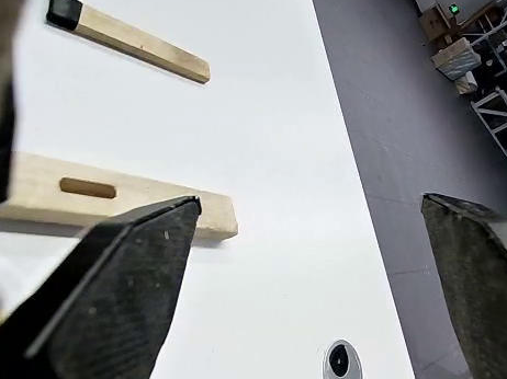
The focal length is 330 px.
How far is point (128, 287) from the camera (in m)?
0.07
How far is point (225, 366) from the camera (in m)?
0.24
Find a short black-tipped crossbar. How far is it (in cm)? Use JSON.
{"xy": [126, 41], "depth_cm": 29.3}
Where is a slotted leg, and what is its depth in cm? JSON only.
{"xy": [103, 193], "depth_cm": 21.6}
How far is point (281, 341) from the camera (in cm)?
28.9
